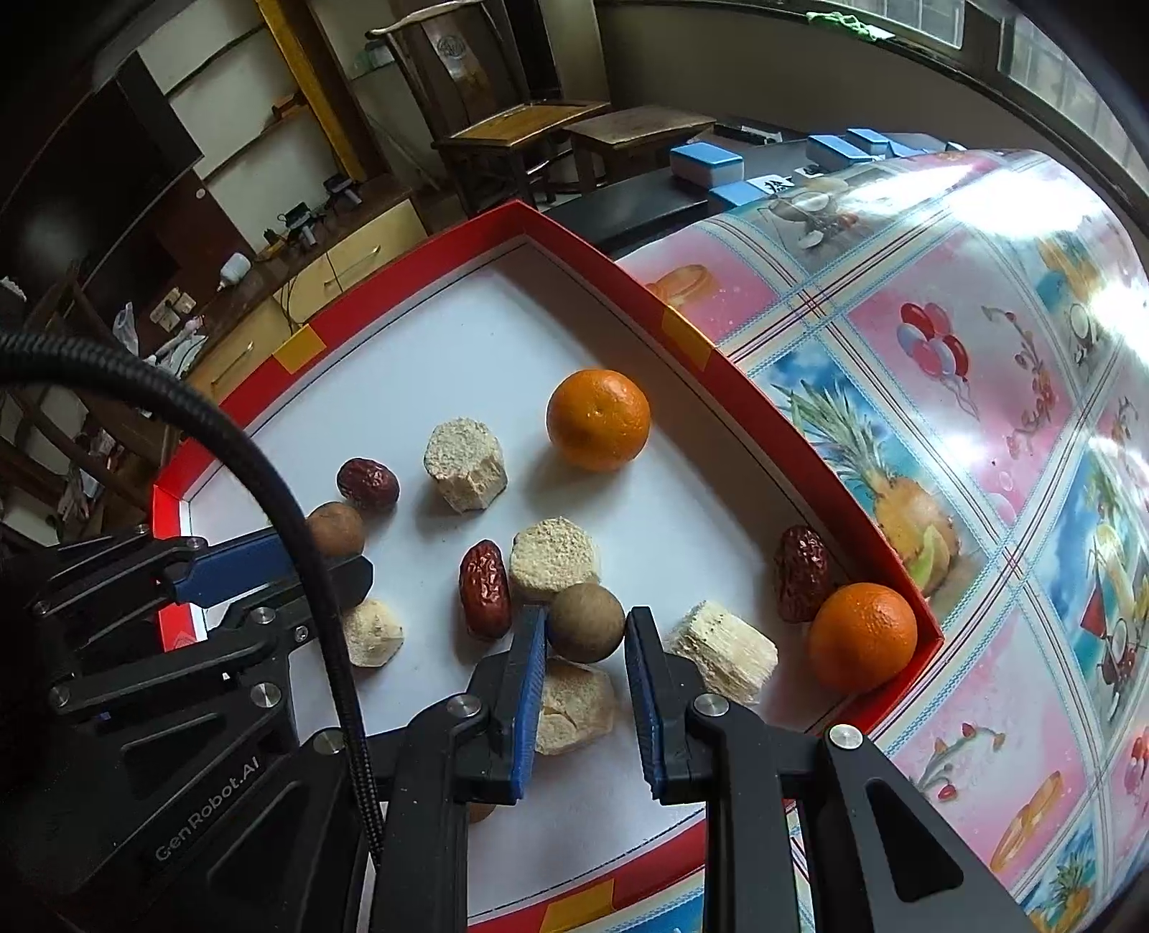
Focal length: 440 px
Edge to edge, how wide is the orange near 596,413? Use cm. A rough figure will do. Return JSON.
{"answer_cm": 3}
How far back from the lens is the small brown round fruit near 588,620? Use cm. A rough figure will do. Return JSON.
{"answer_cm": 11}
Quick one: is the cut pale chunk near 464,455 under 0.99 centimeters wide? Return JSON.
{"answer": false}
